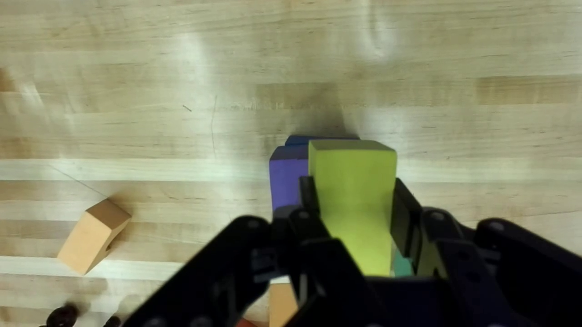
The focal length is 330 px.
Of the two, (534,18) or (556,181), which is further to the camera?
(556,181)

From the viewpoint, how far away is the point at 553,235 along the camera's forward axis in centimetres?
34.5

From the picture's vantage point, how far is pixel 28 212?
414 millimetres

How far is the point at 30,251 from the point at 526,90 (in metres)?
0.598

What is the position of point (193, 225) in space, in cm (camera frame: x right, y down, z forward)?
(-11.4, 7.3, 39.1)

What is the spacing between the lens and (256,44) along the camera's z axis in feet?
1.077

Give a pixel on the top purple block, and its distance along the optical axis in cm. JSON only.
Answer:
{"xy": [288, 181], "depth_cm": 24.2}

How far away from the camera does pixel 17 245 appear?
0.431 metres

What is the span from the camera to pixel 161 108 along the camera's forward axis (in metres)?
0.357

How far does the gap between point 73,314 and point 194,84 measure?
347 millimetres

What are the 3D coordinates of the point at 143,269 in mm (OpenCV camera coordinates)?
(-184, 133, 416)

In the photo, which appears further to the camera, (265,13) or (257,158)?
(257,158)

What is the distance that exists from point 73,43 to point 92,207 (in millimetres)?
176

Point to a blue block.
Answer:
[298, 141]

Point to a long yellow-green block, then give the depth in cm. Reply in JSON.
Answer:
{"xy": [354, 176], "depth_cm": 15.4}

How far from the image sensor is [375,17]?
0.311m

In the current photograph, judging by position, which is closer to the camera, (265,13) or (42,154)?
(265,13)

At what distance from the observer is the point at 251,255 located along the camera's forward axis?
108mm

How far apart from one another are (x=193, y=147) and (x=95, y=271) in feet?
0.725

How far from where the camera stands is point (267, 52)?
329mm
